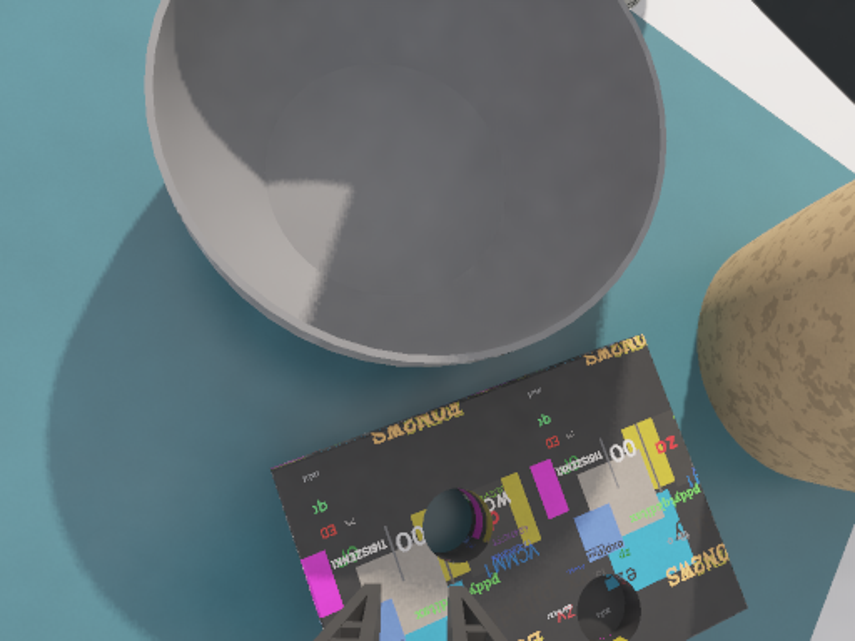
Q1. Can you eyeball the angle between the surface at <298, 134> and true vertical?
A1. 90°

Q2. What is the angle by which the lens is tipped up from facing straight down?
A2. 17°

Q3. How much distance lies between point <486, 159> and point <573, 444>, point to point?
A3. 80 millimeters

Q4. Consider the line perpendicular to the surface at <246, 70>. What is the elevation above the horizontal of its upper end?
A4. 41°

